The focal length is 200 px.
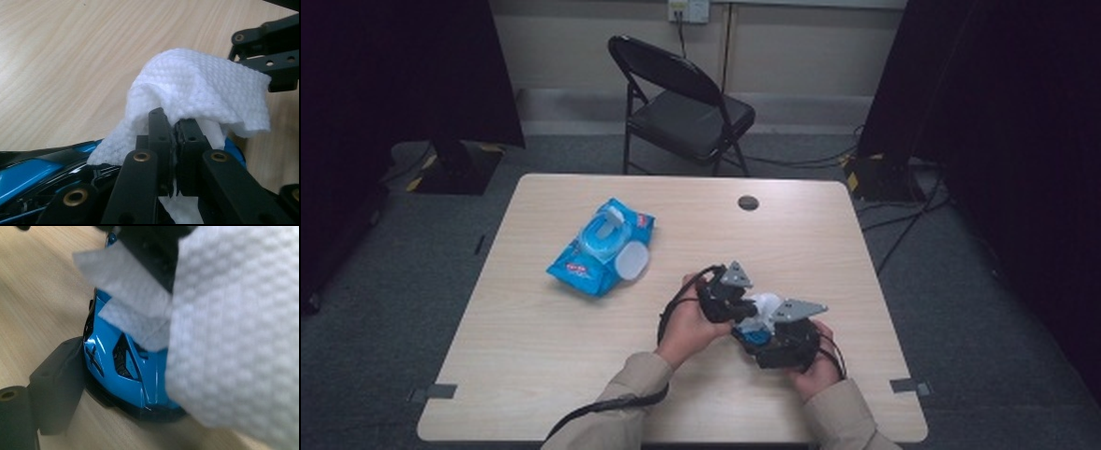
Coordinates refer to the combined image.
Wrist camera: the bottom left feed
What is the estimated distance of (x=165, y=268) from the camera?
66 millimetres

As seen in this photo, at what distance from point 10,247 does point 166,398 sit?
0.558 feet

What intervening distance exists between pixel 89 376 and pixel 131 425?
0.031 meters

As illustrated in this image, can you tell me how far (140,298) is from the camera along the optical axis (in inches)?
2.79

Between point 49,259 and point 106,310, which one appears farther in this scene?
point 49,259

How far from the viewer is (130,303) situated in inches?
2.87

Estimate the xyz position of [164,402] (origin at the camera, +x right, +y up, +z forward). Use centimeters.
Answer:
(0.5, -2.3, 7.4)

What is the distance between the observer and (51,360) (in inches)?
2.70

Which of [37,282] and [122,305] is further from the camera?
[37,282]

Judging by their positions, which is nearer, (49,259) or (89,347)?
(89,347)

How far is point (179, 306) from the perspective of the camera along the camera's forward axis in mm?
63

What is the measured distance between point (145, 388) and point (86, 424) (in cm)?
3.9

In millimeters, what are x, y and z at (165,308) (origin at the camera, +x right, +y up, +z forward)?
(5, 10, 68)

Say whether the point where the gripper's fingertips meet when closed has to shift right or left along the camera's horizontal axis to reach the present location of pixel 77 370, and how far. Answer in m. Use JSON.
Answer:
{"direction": "left", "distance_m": 0.028}

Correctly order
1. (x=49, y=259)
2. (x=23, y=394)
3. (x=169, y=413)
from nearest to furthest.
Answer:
(x=23, y=394) → (x=169, y=413) → (x=49, y=259)

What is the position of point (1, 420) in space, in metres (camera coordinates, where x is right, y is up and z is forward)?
(-0.036, -0.020, 0.047)

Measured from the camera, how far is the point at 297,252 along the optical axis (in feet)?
0.176

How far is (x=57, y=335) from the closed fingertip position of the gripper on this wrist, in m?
0.055

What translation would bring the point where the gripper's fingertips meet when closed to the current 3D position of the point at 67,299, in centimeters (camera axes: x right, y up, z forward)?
(-5.5, 3.2, 1.6)

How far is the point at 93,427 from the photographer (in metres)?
0.091

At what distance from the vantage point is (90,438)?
89 millimetres

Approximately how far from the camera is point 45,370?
6.2 cm

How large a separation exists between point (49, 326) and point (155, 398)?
0.081m

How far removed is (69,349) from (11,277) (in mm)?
103

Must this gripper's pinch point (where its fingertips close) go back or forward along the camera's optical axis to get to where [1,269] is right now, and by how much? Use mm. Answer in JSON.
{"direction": "forward", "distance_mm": 28}

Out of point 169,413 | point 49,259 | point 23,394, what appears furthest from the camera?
point 49,259
